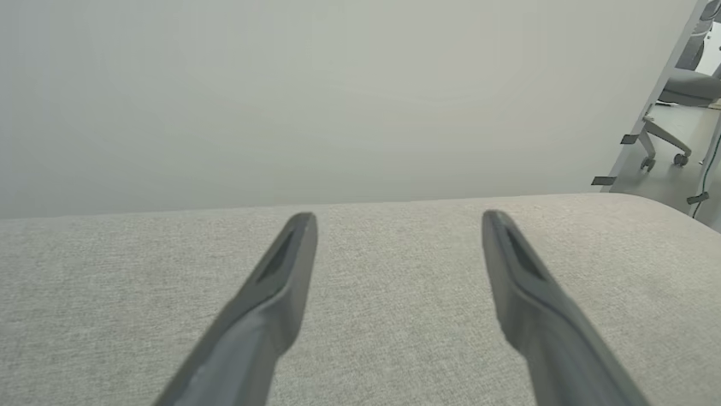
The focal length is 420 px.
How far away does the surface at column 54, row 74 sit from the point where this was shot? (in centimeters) about 45 cm
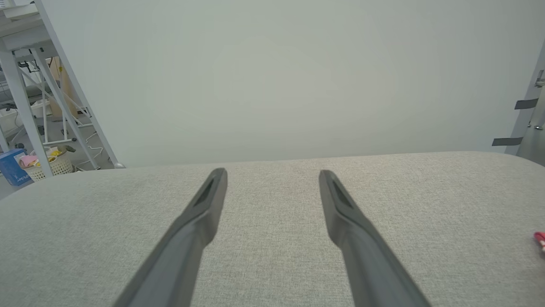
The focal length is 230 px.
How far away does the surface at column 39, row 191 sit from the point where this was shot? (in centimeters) about 46 cm
